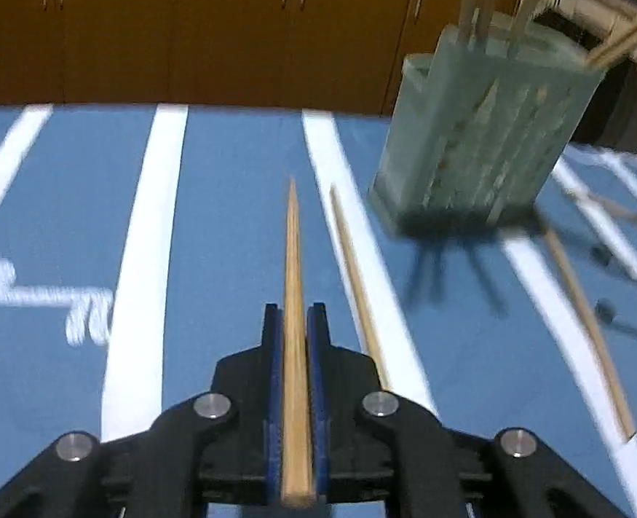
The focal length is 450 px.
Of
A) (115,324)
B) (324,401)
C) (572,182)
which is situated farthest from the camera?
(572,182)

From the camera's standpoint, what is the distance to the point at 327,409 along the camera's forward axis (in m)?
0.085

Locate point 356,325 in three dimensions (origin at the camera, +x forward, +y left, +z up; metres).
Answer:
(0.252, -0.022, -0.038)

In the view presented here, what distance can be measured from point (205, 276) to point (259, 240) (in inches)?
1.82

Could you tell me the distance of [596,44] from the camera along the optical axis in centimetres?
137.5

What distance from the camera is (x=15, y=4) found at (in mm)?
1016

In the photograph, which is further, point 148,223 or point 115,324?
point 148,223

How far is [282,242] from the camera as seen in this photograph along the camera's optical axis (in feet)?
0.945

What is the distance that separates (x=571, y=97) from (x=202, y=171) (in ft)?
0.891

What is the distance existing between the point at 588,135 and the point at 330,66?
134.2cm

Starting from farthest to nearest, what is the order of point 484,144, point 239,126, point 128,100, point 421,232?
point 128,100 → point 239,126 → point 421,232 → point 484,144

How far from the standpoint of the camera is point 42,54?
1171 mm

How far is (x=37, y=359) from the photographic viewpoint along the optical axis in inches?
7.63

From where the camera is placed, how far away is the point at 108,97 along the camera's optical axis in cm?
135.5

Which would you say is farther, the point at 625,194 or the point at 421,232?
the point at 625,194

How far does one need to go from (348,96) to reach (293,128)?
1237 mm

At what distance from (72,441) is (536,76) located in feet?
0.910

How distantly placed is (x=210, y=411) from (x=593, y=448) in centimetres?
23.8

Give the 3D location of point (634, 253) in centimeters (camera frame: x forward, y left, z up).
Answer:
(35.2, -30.4, -0.4)

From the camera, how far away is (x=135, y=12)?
1153 millimetres

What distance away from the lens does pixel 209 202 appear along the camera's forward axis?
0.302 m

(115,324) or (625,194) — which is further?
(625,194)

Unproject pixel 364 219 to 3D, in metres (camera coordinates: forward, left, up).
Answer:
(0.318, -0.033, 0.028)
